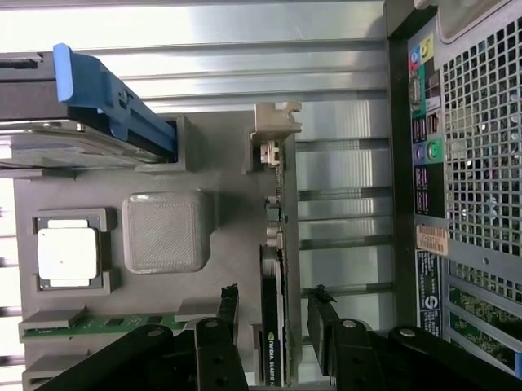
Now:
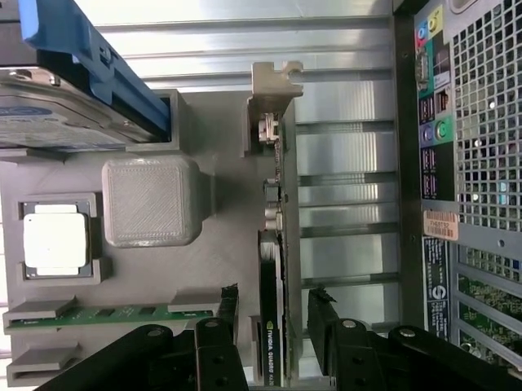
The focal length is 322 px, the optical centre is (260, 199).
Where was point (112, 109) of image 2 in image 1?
[127, 142]
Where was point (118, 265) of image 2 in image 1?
[126, 277]
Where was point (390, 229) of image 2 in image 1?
[385, 241]
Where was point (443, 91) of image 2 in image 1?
[434, 114]
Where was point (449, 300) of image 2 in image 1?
[440, 309]
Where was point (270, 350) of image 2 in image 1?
[271, 360]
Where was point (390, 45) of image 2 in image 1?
[385, 66]
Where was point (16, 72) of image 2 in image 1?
[49, 123]
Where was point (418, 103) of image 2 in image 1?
[412, 123]
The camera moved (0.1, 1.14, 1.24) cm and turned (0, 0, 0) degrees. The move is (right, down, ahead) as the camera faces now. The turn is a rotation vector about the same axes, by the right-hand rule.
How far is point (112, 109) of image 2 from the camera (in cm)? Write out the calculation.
Same point in image 1: (127, 142)
Lens distortion: small
Corrected for the turn = (127, 142) rotated by (0, 0, 0) degrees = (127, 142)
Disparity in y = 142 - 109 = 33 px
Pixels from centre = 142 - 199 = -57 px
Depth = (focal length · move down - pixels from centre · move ahead) / disparity = (322 · 1.14 - (-57) · 1.24) / 33 = (367.08 - (-70.68)) / 33 = 437.76 / 33 = 13.3 cm
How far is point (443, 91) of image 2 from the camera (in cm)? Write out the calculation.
Same point in image 1: (434, 114)
Lens distortion: small
Corrected for the turn = (434, 114) rotated by (0, 0, 0) degrees = (434, 114)
Disparity in y = 114 - 91 = 23 px
Pixels from centre = 114 - 199 = -85 px
Depth = (focal length · move down - pixels from centre · move ahead) / disparity = (322 · 1.14 - (-85) · 1.24) / 23 = (367.08 - (-105.4)) / 23 = 472.48 / 23 = 20.5 cm
